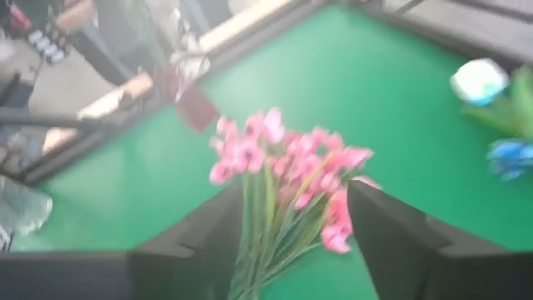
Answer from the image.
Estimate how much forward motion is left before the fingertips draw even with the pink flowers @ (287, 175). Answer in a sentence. In the pointing direction, the distance still to close between the jaws and the pink flowers @ (287, 175) is 16.3 centimetres.
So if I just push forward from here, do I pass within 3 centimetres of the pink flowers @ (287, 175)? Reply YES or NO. NO
